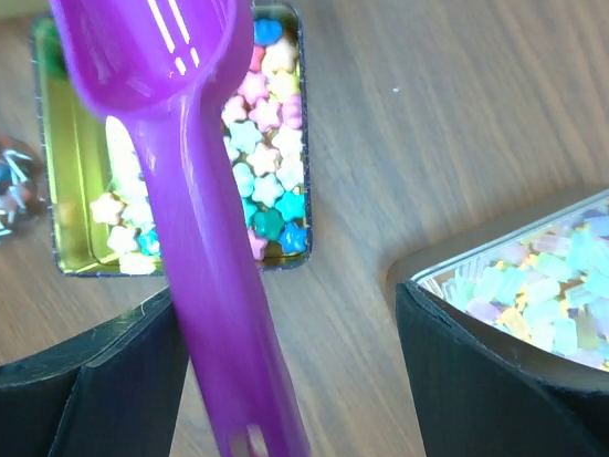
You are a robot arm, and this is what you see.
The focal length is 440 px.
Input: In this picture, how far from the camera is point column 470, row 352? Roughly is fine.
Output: 9 centimetres
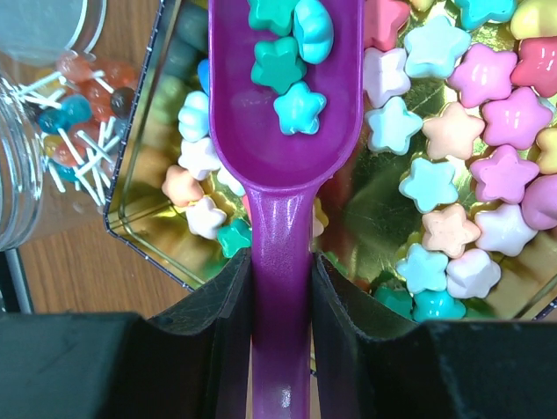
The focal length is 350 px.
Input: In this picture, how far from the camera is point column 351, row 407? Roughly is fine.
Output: 6 centimetres
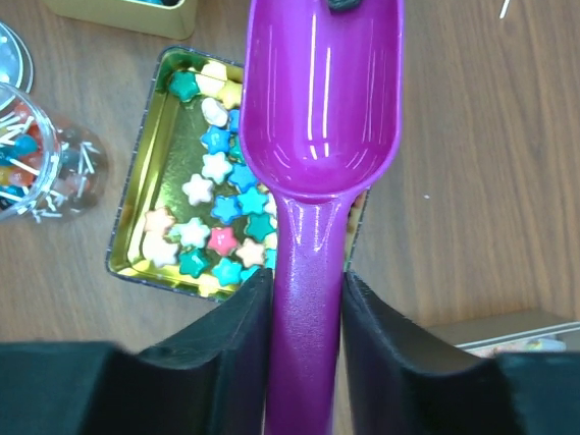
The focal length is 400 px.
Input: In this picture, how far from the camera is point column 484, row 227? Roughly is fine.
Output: 37 centimetres
